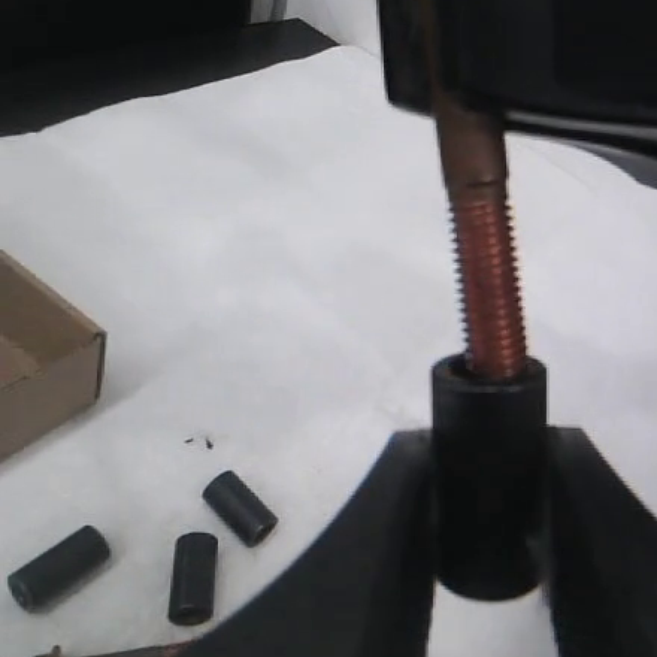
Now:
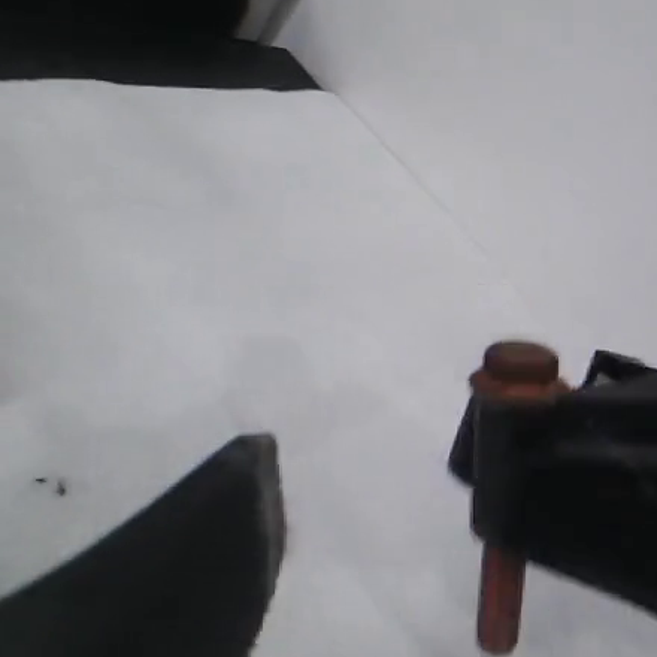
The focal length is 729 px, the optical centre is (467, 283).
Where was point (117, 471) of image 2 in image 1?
[165, 441]
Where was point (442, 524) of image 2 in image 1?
hidden
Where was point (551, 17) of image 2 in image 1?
out of view
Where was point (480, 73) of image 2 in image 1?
out of view
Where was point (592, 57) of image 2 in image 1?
out of view
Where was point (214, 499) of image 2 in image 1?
on the gripper
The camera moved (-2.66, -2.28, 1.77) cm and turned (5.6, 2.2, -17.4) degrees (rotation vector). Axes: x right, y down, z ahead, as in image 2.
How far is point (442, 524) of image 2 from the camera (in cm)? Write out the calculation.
Match in image 1: hidden, so can't triangulate
Estimated depth ~ 43.8 cm
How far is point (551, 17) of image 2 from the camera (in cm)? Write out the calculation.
Match in image 1: out of view, so can't triangulate
Estimated depth ~ 63.8 cm
